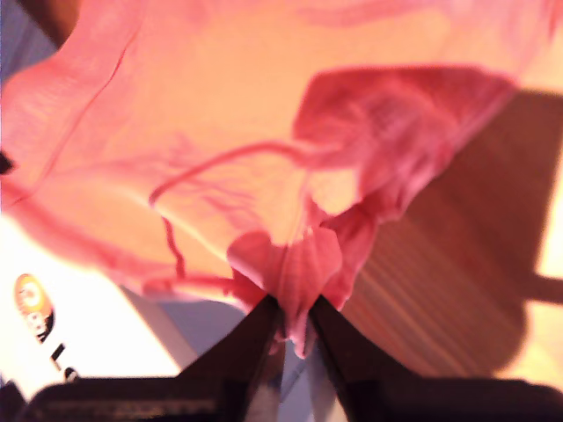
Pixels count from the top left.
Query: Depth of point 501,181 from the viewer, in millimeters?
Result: around 169 millimetres
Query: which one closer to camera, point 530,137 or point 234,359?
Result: point 234,359
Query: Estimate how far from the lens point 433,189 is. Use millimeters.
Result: around 179 millimetres
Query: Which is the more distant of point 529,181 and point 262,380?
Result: point 529,181
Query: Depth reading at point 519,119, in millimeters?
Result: around 164 millimetres
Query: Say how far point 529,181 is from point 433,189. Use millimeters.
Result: around 37 millimetres
